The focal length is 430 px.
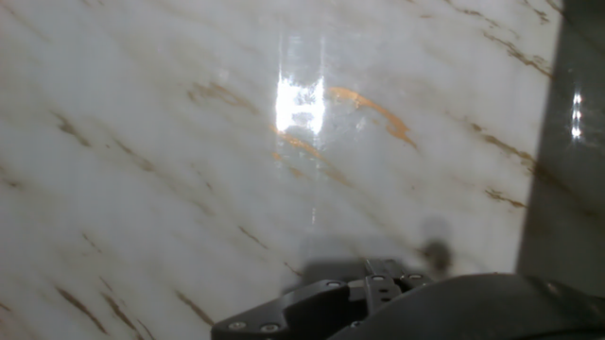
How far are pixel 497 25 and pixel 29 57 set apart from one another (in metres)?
0.486

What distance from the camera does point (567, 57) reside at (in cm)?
43.8

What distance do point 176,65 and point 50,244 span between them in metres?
0.226

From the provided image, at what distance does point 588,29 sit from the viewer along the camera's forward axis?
1.437 feet

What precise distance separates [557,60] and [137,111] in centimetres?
43.5

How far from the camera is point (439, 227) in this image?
44.1 cm

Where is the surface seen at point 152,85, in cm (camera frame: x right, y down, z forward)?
(-16.2, -9.0, 44.5)

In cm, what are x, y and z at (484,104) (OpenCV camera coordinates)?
(18.0, -6.9, 44.0)

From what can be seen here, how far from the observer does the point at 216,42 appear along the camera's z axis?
1.458 feet

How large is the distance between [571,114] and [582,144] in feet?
0.108

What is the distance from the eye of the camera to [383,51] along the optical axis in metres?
0.442

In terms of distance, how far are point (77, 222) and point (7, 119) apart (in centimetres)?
13.2

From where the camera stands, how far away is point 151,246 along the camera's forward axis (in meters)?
0.444

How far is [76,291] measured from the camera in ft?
1.453

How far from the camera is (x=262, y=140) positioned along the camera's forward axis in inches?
17.46

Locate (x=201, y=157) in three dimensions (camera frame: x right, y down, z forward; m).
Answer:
(-0.111, -0.015, 0.444)

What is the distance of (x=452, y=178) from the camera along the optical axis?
1.447ft

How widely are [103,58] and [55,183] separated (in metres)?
0.140
